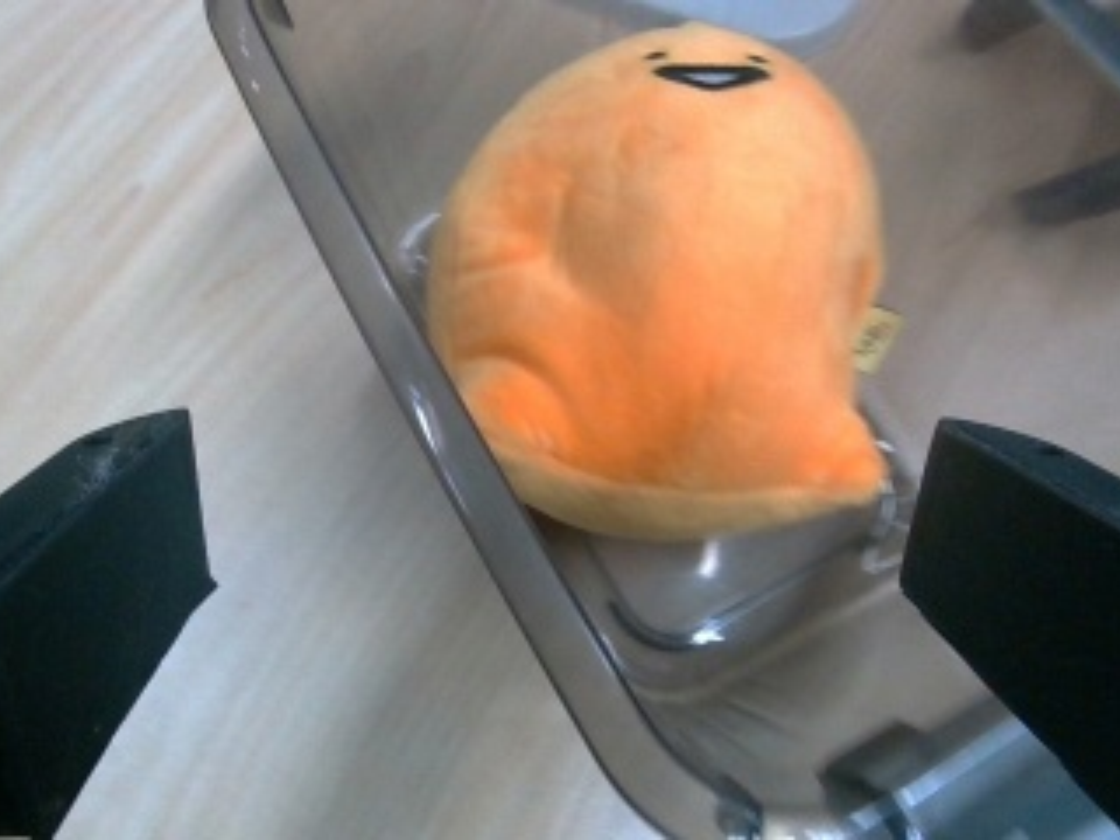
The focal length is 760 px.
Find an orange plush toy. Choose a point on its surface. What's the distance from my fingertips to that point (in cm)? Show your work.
Where the fingertips would meet: pixel (547, 470), depth ~ 11.4 cm
Orange plush toy: pixel (656, 278), depth ~ 17.2 cm
Ahead = object depth - fingertip depth = 17.2 - 11.4 = 5.8 cm
Right of the fingertips ~ 3.0 cm
Down from the fingertips ~ -4.0 cm
Total distance = sqrt(ahead**2 + right**2 + down**2) = sqrt(5.8**2 + 3.0**2 + (-4.0)**2) = 7.7 cm
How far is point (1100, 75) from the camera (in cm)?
30.1
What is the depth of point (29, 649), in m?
0.064
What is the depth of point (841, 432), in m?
0.181
